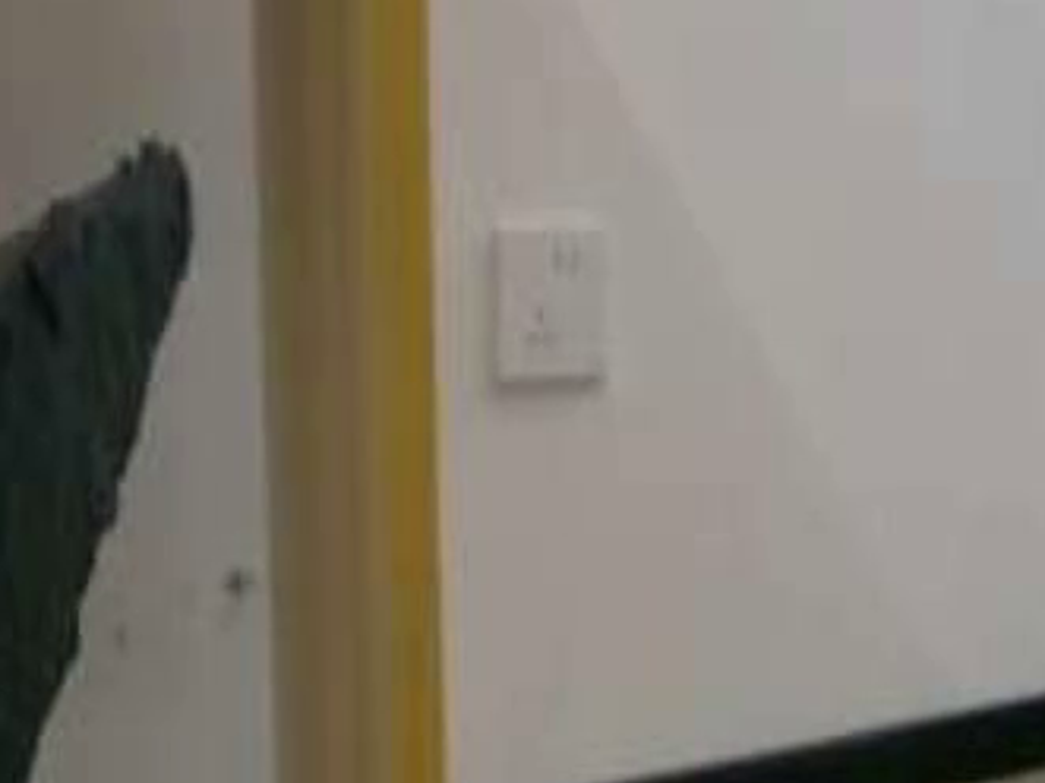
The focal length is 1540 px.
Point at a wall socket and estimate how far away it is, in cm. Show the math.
Position in the image: (547, 301)
Edges: (490, 301), (607, 301)
Size in the image = 607 − 490 = 117 px
Actual size ≈ 8.6 cm
Distance from the camera = focal length × actual size / size in the image = 1540 × 8.6 / 117 = 113.2 cm
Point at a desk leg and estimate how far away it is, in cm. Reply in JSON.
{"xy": [367, 339], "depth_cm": 61.4}
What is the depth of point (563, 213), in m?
1.124
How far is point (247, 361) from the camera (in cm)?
104.6
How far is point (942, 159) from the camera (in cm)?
122.7
